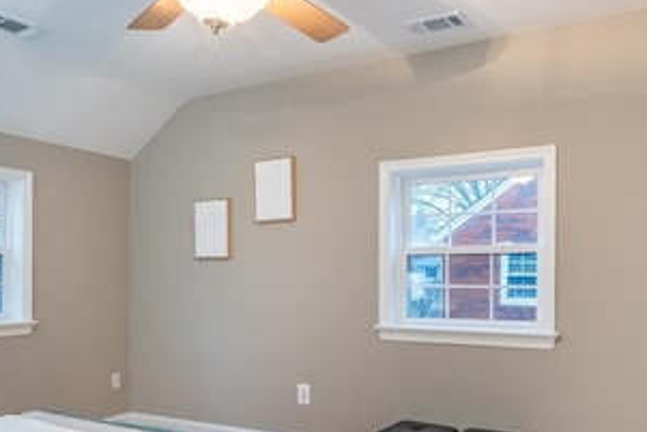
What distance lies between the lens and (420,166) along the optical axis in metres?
3.60

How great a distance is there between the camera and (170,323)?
4611 millimetres

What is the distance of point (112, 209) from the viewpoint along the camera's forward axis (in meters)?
4.82

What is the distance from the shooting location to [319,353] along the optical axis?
12.7ft

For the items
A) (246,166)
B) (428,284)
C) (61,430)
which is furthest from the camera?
(246,166)

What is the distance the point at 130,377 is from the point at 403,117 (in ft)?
9.78

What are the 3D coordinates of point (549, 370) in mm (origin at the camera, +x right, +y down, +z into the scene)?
(1220, 839, 3117)

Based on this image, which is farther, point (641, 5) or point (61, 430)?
point (641, 5)

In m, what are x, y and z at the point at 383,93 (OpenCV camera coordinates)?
(0.38, -0.74, 3.78)

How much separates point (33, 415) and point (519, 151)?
9.05 feet

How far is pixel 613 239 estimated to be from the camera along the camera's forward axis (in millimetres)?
3027

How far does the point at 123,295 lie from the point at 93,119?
1.37 metres

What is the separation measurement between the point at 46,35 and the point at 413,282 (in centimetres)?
250

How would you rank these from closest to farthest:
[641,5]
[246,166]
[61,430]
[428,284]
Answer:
[61,430] < [641,5] < [428,284] < [246,166]

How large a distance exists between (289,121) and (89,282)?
1.98 metres

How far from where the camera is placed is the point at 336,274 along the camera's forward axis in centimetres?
386

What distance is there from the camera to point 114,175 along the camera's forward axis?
4856 mm

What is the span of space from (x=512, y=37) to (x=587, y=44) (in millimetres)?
404

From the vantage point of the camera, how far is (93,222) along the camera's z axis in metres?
4.68

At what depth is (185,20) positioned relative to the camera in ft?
10.9

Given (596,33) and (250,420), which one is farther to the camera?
(250,420)

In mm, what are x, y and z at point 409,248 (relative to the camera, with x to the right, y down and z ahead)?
(539, 211, 3706)

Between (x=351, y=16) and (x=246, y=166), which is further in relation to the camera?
(x=246, y=166)
